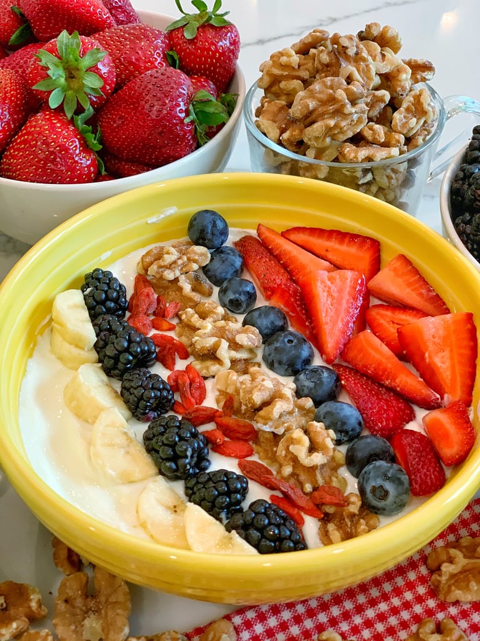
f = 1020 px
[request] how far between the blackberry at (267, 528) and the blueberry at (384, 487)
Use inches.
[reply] It comes to 1.6 in.
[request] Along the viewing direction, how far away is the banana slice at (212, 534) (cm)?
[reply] About 31.1 cm from the camera.
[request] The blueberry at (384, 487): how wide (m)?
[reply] I'd estimate 0.016 m.
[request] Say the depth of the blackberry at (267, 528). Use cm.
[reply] It's roughly 31.0 cm from the lens.
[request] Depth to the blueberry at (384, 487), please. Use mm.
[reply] That's 320 mm.
